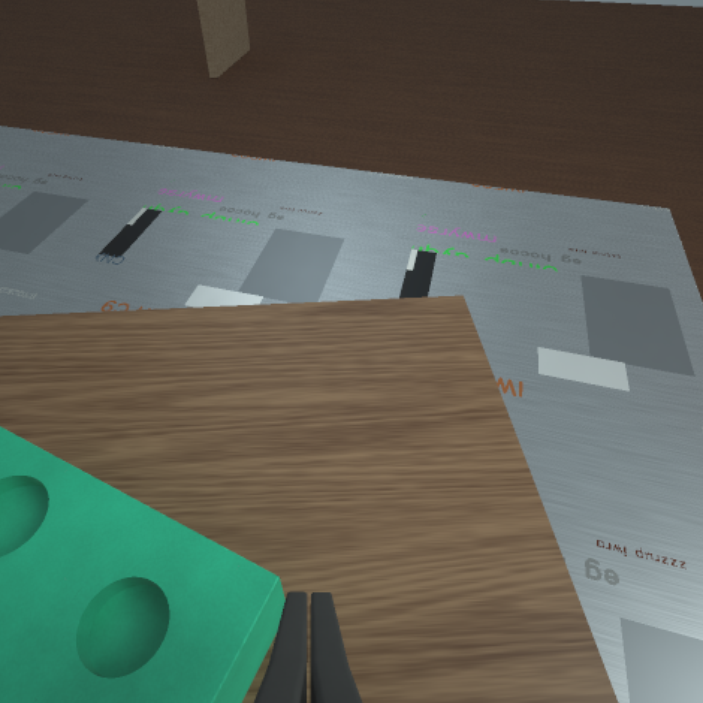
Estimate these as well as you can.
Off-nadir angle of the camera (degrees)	43
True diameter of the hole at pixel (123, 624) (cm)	2.5
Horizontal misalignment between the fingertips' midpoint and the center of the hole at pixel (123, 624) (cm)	5.3
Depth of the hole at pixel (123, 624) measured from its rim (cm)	0.8
